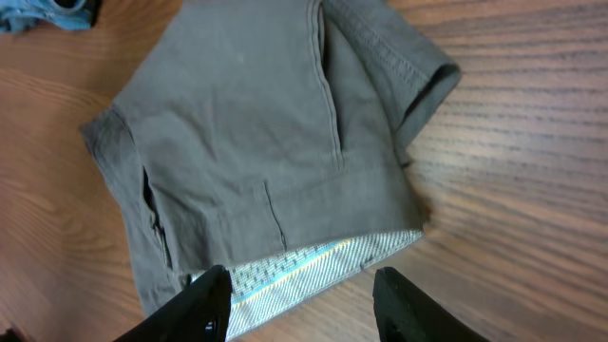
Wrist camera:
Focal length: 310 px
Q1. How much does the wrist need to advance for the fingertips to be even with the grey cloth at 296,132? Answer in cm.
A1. Close to 12.9 cm.

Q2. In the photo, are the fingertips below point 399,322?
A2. No.

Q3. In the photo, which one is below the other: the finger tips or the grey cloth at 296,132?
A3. In the photo, the finger tips are below the grey cloth at 296,132.

